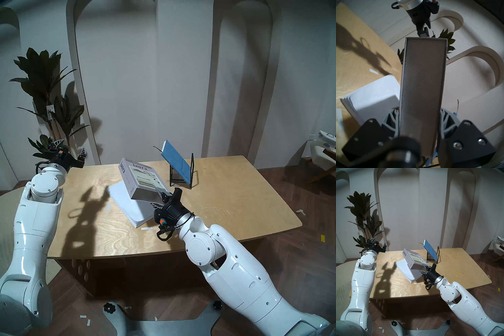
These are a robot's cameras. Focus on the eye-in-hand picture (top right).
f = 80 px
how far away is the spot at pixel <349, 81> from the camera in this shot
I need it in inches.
Around 7.5 inches

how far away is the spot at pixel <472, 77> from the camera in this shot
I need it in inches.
Around 56.7 inches

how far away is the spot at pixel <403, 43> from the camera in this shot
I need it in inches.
Around 80.9 inches

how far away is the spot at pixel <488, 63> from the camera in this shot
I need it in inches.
Around 55.0 inches

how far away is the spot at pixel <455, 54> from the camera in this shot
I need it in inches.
Around 56.1 inches

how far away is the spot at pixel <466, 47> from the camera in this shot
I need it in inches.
Around 55.0 inches

